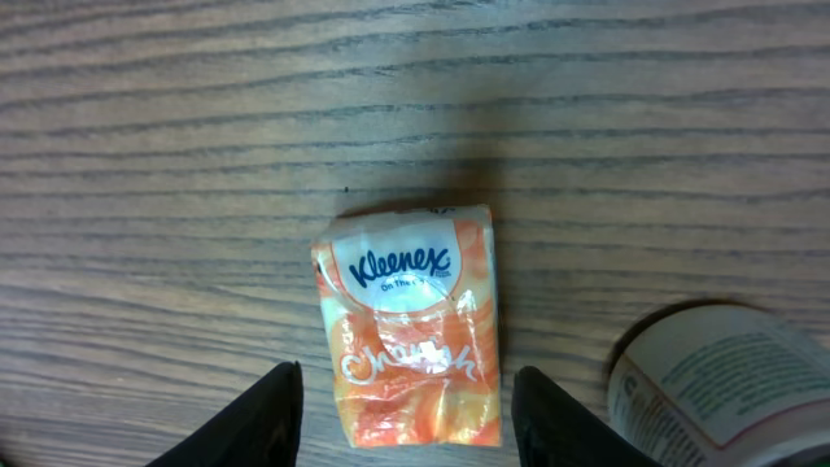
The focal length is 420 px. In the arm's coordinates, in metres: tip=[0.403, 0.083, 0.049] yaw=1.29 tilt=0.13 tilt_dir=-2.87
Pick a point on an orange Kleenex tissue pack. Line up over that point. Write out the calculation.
Orange Kleenex tissue pack: at (405, 263)
Going straight down, the gripper lands at: (418, 325)
Gap right in the picture ≈ -0.003 m
Gap up in the picture ≈ 0.019 m
Picture right, in the arm's axes = (cos(yaw), sin(yaw)) = (cos(1.29), sin(1.29)) = (0.277, 0.961)
Picture up, in the arm's axes = (-sin(yaw), cos(yaw)) = (-0.961, 0.277)
Move = gap right × picture right + gap up × picture up = -0.003 × (0.277, 0.961) + 0.019 × (-0.961, 0.277) = (-0.019, 0.002) m
Goal = tip + move = (0.403, 0.083) + (-0.019, 0.002) = (0.384, 0.085) m
Length of the move = √((-0.019)² + 0.002²) = 0.019 m
Lined up before the move (within 0.02 m)? 0.019 < 0.02, so yes
